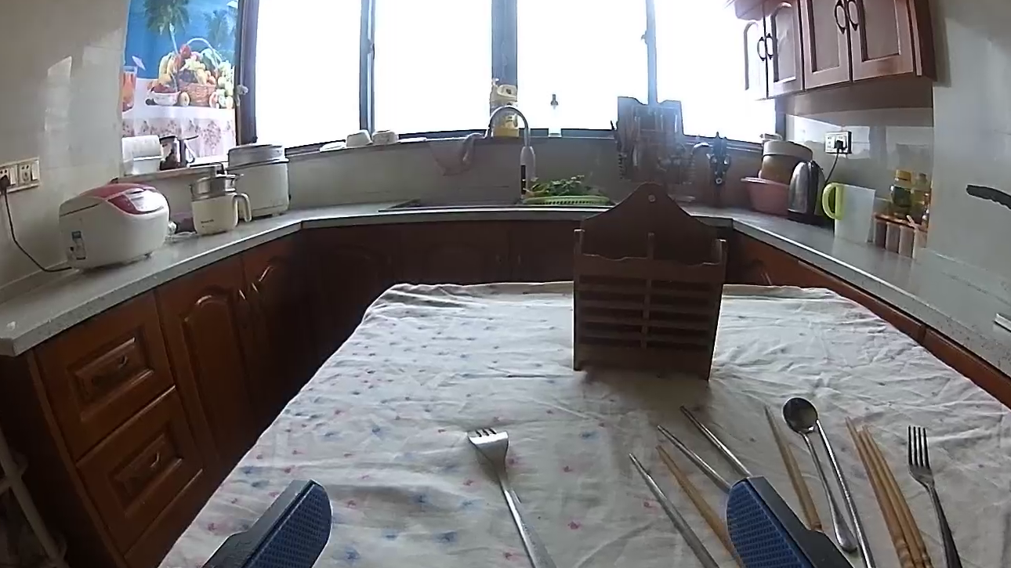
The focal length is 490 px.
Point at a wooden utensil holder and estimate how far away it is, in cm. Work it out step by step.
Pixel: (650, 268)
Edges: (574, 272), (722, 283)
Size in pixels = √((722 − 574)² + (283 − 272)²) = 148 px
Real size ≈ 14.3 cm
Distance = focal length × real size ÷ size in pixels = 490 × 14.3 ÷ 148 = 47.3 cm
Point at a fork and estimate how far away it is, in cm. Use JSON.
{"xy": [493, 445], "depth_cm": 34.1}
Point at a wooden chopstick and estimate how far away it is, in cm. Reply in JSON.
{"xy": [784, 452], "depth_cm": 33.1}
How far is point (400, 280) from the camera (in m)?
1.55
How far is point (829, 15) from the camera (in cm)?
99.7
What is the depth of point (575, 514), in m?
0.29
